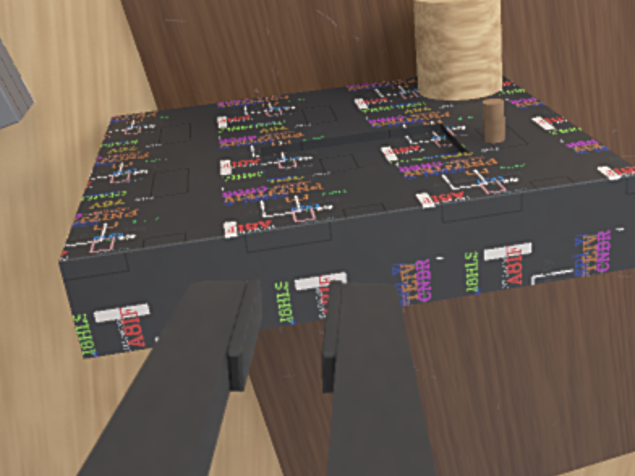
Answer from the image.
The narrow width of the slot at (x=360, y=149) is 0.04 m.
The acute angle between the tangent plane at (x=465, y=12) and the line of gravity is 86°.
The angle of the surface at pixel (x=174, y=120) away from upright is 0°.
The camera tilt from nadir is 24°.
